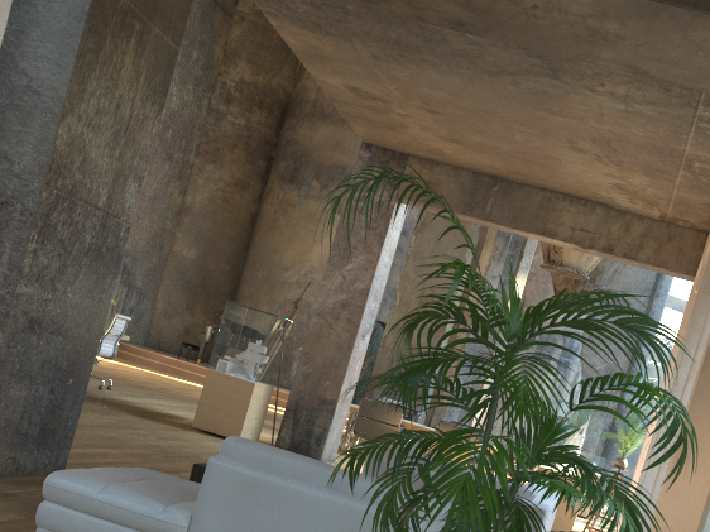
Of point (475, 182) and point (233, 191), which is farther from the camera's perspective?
point (233, 191)

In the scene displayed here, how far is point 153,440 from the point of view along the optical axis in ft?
34.6

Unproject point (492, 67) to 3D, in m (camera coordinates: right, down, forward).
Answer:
(1.13, -1.59, 9.48)

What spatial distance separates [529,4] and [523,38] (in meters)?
0.54

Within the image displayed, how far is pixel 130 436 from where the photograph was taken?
10308 mm

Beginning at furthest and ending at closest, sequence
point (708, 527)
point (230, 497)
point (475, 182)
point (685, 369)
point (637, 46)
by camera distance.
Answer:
point (475, 182)
point (685, 369)
point (637, 46)
point (230, 497)
point (708, 527)

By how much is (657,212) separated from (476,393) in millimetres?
8979

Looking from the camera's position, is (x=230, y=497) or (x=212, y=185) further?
(x=212, y=185)

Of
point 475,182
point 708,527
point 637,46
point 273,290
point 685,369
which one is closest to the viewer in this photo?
point 708,527

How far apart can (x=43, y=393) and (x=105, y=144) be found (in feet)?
4.87

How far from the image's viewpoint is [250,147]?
29.8 meters

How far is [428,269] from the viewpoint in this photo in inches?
811

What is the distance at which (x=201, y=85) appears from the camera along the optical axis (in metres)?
28.6

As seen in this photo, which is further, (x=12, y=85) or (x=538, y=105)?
(x=538, y=105)

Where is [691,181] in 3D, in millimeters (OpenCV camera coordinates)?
(3260, -812, 10925)

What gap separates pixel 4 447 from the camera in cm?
633

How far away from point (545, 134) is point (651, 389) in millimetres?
7781

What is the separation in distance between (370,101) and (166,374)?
13700 mm

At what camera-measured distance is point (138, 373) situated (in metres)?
21.5

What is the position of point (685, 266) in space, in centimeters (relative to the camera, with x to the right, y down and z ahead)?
(381, -1, 1285)

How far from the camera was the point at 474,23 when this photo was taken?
674 centimetres

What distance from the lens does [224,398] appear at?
12.8 meters

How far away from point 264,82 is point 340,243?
16.8 metres
